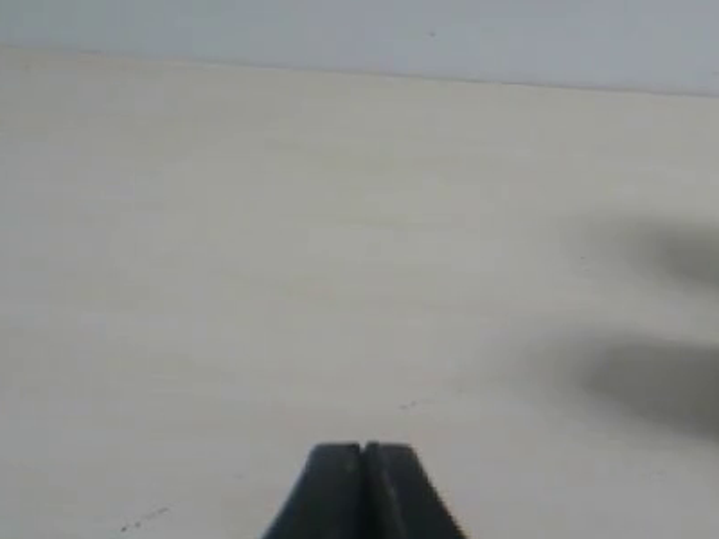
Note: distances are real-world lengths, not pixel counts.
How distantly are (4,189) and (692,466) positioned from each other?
39.7 cm

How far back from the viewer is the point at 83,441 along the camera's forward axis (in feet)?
1.18

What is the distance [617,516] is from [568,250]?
0.18 m

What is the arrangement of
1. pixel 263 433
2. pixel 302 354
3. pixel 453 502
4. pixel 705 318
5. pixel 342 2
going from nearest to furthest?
pixel 453 502 < pixel 263 433 < pixel 302 354 < pixel 705 318 < pixel 342 2

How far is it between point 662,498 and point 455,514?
81 millimetres

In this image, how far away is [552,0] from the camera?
0.63 metres

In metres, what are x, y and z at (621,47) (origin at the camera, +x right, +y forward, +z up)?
(0.189, 0.643, 0.160)

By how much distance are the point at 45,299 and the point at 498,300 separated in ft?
0.73

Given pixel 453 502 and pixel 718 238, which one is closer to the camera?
pixel 453 502

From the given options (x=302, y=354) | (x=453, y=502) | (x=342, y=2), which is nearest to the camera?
(x=453, y=502)

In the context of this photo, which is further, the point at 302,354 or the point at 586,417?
the point at 302,354

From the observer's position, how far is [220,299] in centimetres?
43.7

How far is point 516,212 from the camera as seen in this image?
0.51m

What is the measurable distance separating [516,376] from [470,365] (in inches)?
0.84

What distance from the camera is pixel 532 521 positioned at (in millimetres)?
331

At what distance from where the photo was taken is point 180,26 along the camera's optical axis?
666 millimetres

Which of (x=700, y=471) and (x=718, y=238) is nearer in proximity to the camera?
(x=700, y=471)

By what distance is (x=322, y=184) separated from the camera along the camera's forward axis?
534mm

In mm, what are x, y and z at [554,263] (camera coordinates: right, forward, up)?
(104, 471, 3)

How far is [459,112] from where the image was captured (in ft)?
2.04

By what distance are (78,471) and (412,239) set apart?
22.0 centimetres

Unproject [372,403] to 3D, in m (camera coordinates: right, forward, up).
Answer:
(0.006, 0.380, -0.058)

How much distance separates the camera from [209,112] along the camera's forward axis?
0.61 metres
